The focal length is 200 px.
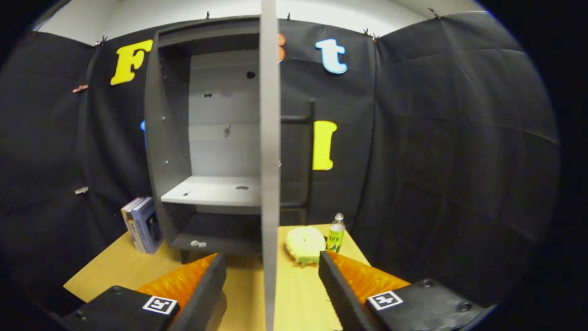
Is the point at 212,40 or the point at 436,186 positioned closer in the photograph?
the point at 212,40

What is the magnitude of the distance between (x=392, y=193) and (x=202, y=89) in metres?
1.130

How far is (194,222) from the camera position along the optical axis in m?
0.708

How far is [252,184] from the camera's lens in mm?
679

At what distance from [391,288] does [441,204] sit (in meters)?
0.903

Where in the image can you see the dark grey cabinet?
(167, 144)

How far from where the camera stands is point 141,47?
646mm

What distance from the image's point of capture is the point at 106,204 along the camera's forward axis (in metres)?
0.748

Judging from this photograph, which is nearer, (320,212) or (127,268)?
(127,268)

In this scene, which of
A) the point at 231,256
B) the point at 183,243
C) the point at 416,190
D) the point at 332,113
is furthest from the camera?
the point at 332,113

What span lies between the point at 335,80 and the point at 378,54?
1.293 feet

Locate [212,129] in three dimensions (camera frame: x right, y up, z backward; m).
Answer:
(-0.315, 0.166, -0.734)

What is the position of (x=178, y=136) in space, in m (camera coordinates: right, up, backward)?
(-0.403, 0.121, -0.624)

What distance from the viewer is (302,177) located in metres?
1.151

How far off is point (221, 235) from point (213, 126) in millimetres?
475

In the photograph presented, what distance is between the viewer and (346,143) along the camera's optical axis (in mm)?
1148

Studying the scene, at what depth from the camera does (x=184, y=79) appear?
619 millimetres

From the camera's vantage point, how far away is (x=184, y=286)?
0.083 metres

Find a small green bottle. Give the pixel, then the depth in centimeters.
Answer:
(335, 234), 74.9 centimeters

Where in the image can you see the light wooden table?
(112, 273)
